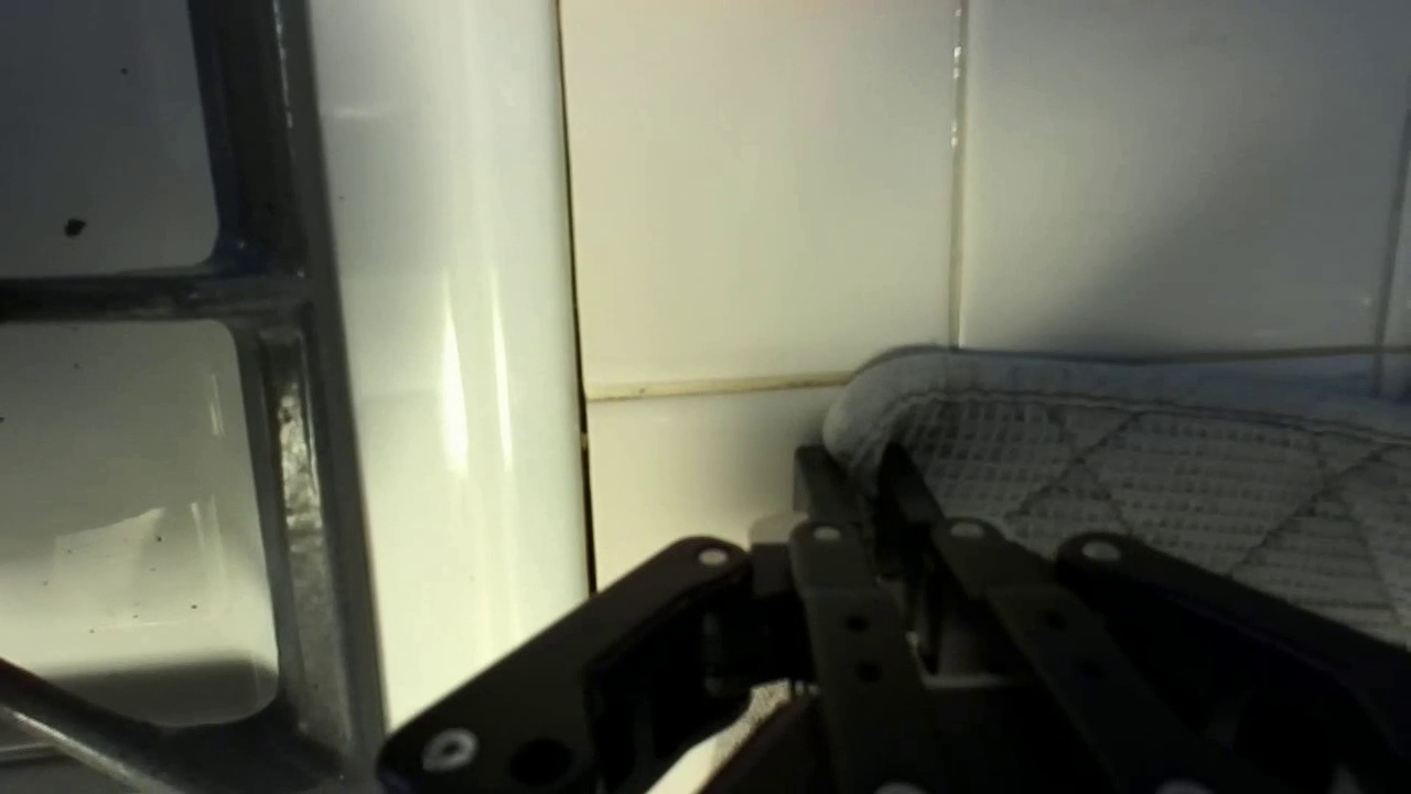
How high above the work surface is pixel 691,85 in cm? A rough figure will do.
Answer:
Roughly 0 centimetres.
